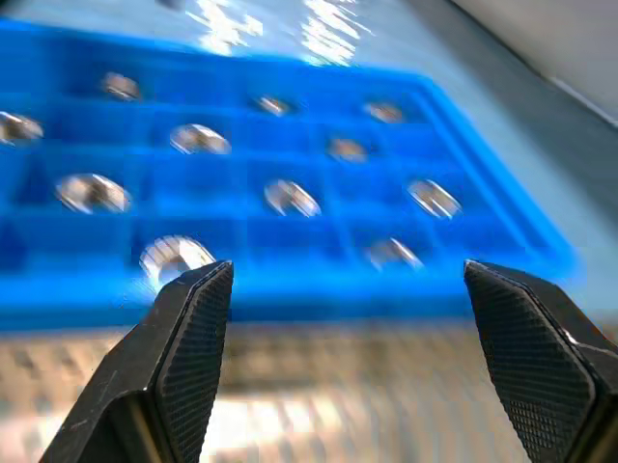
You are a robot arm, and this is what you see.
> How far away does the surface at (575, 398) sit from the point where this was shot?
62 millimeters.
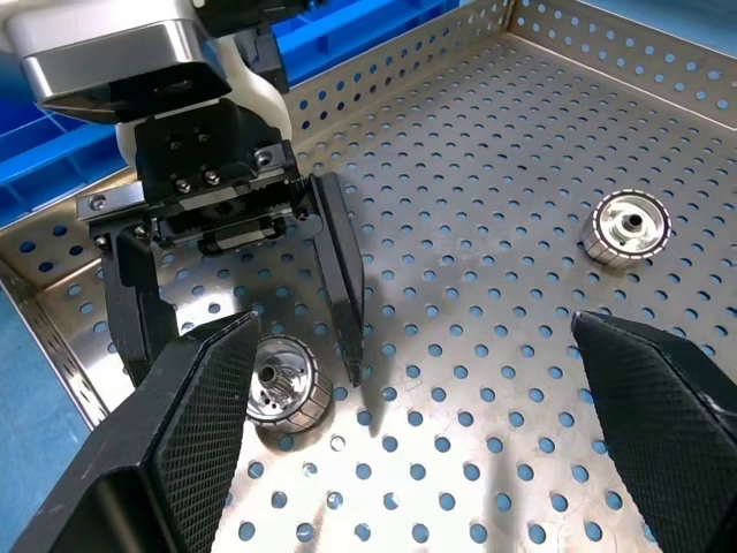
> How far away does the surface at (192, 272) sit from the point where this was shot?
231 millimeters.
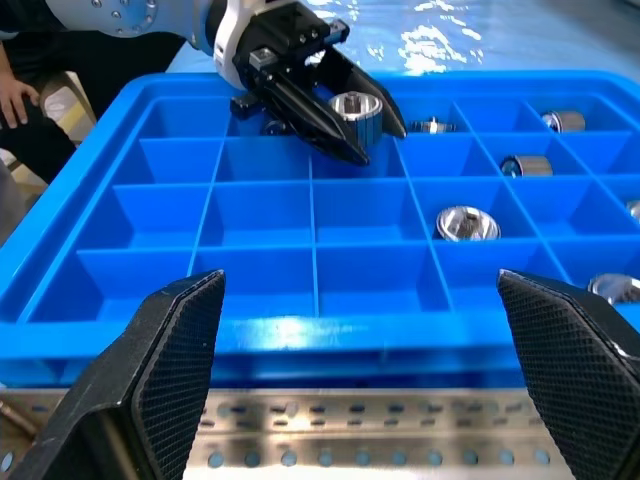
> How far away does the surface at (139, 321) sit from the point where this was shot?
72 millimeters.
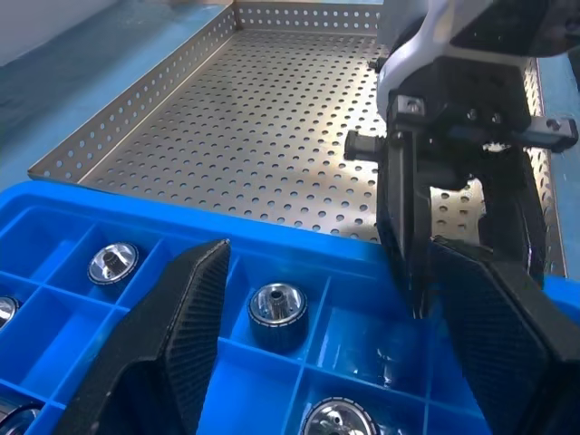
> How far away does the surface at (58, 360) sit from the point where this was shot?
209 millimeters.
